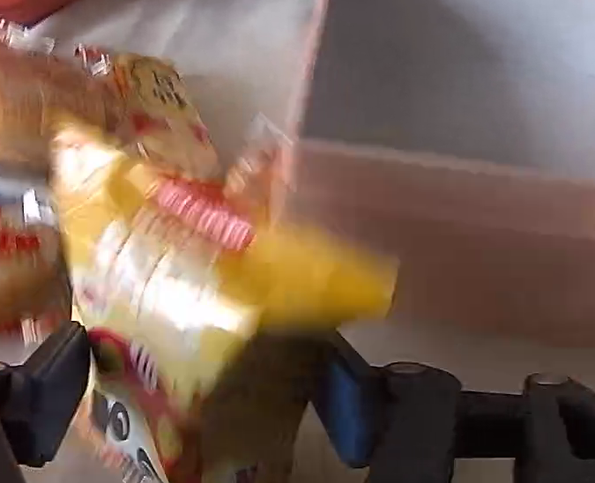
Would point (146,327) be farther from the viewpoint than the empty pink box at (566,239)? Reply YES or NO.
NO
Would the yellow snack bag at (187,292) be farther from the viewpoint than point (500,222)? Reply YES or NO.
NO
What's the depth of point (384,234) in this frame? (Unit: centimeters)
Approximately 19.5 cm
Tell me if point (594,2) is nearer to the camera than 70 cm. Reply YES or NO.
YES
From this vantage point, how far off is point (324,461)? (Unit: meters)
Approximately 0.181 m
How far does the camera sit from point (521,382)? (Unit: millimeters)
Approximately 205 mm
